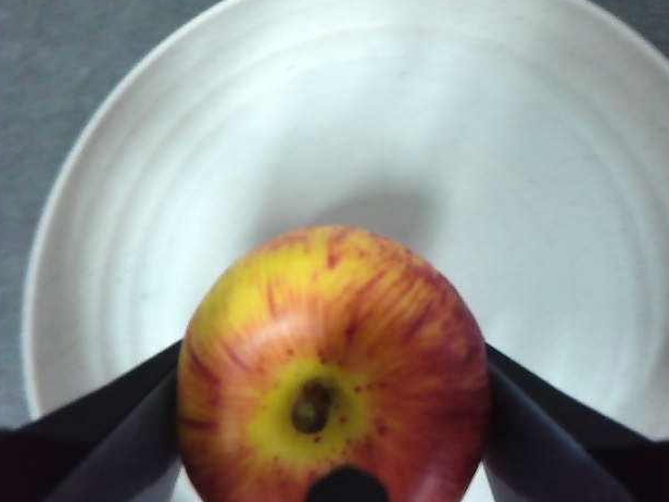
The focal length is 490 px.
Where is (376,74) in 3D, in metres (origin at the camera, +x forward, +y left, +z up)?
(0.157, -0.013, 0.057)

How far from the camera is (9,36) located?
159 mm

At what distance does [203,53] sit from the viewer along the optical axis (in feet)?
0.52

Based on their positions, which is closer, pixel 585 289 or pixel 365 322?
pixel 365 322

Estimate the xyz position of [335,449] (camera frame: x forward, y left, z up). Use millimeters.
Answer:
(87, 0, -35)

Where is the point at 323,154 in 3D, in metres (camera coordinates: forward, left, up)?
(0.159, 0.004, 0.031)

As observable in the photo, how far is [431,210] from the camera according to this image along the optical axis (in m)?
0.16

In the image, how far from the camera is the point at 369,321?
0.09 m

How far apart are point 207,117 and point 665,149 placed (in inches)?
5.83

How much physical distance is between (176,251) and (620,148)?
14.7 centimetres

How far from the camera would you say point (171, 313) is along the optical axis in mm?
160

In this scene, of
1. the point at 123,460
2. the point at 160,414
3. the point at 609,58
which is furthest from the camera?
the point at 609,58

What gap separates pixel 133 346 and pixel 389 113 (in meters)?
0.11

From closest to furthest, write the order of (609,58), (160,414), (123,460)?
(123,460) < (160,414) < (609,58)

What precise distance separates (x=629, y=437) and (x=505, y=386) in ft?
0.08

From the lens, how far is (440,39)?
0.514 ft

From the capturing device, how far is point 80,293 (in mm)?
161

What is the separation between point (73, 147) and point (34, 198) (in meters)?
0.02

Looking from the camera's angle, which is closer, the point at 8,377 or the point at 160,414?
the point at 160,414

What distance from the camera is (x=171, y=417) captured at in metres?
0.09

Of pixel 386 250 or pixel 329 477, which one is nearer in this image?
pixel 329 477

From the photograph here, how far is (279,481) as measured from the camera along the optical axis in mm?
75

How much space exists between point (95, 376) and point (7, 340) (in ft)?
0.10
